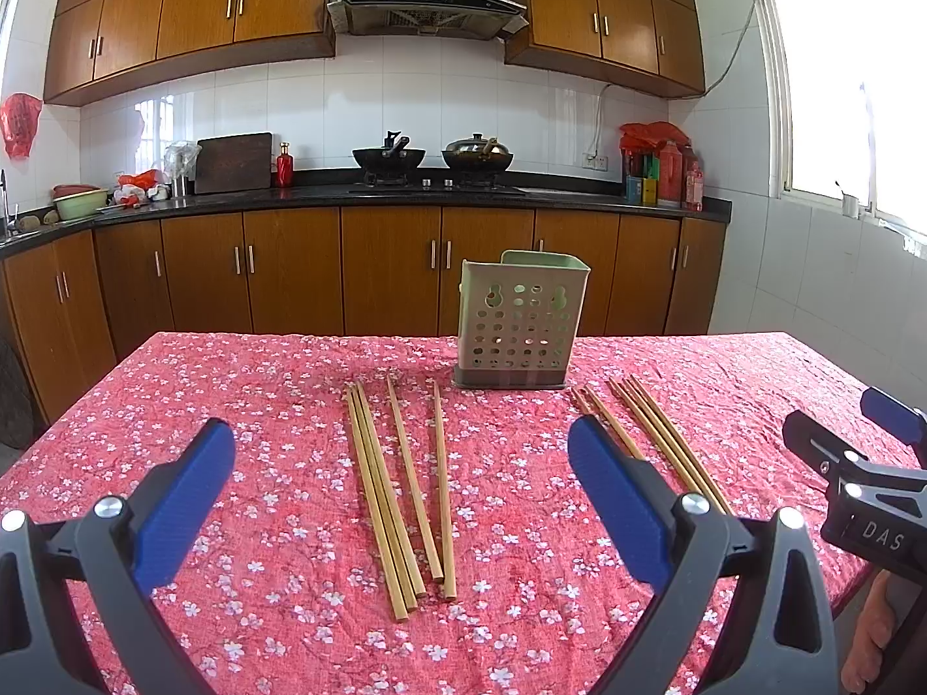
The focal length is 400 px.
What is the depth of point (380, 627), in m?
0.18
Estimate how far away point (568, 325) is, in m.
0.41
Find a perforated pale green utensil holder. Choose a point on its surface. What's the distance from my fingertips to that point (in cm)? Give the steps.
Where the fingertips would meet: at (403, 415), depth: about 13.1 cm
Perforated pale green utensil holder: at (520, 322), depth: about 41.3 cm
Forward = object depth - fingertip depth = 41.3 - 13.1 = 28.2 cm
Right of the fingertips: about 12.4 cm
Down from the fingertips: about -2.2 cm
Total distance = sqrt(forward^2 + right^2 + down^2) = sqrt(28.2^2 + 12.4^2 + (-2.2)^2) = 30.9 cm
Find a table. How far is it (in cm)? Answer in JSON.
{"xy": [249, 635], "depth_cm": 16.1}
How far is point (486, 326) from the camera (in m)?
0.42
